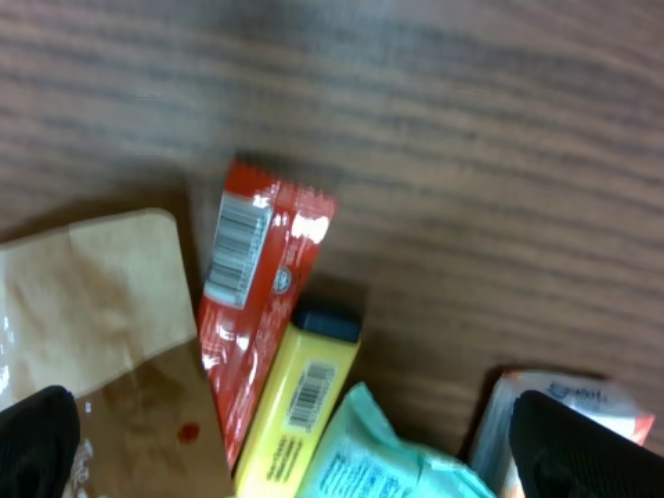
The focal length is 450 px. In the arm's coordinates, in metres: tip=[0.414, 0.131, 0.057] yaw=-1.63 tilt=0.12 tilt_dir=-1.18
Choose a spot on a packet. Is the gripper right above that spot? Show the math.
Packet: at (275, 215)
Going straight down, the gripper lands at: (281, 300)
Offset right in the picture ≈ -0.001 m
Offset up in the picture ≈ 0.027 m
Picture right, in the arm's axes = (cos(yaw), sin(yaw)) = (cos(-1.63), sin(-1.63)) = (-0.059, -0.998)
Picture up, in the arm's axes = (-sin(yaw), cos(yaw)) = (0.998, -0.059)
Move = offset right * picture right + offset up * picture up = -0.001 * (-0.059, -0.998) + 0.027 * (0.998, -0.059) = (0.027, -0.001) m
New position = tip + move = (0.414, 0.131) + (0.027, -0.001) = (0.441, 0.130) m
Length of the move = sqrt(0.027^2 + (-0.001)^2) = 0.027 m
Lined up (within 0.02 m)? 0.027 >= 0.02, so no
